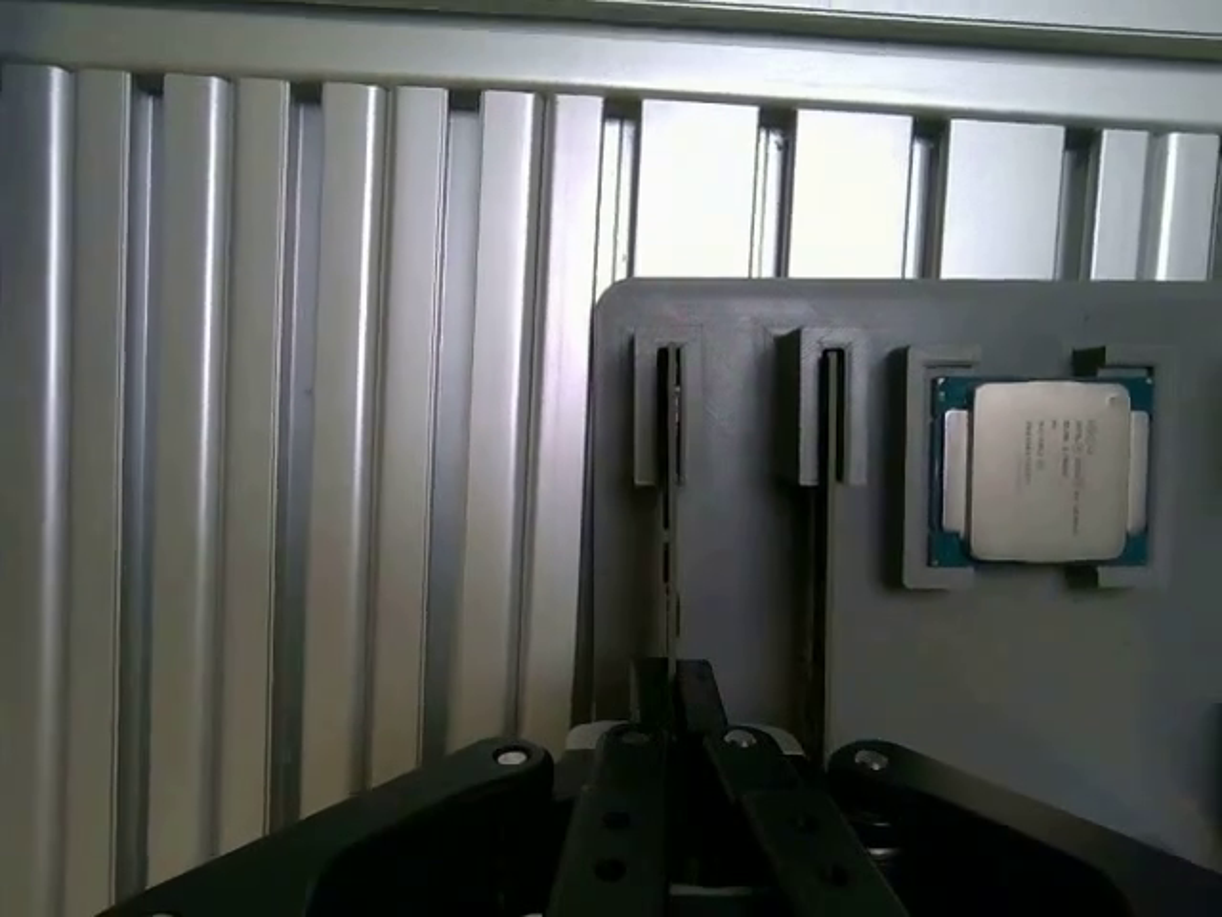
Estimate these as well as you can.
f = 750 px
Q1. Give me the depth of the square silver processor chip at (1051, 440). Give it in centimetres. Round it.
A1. 17

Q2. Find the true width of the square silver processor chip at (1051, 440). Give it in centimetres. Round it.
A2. 4

